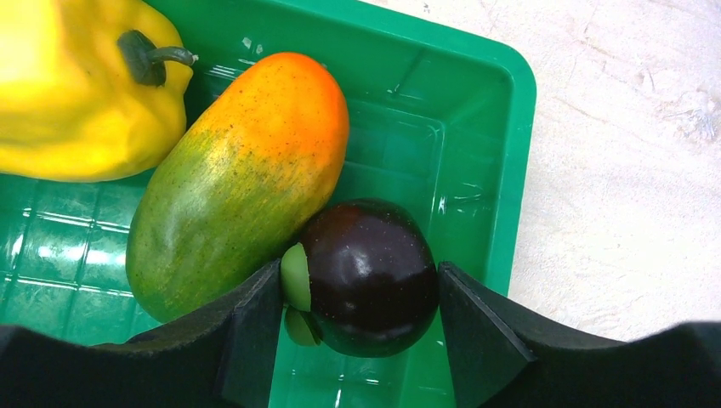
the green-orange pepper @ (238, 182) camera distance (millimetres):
127
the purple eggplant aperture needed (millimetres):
57
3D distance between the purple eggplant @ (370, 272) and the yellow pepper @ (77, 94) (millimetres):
106
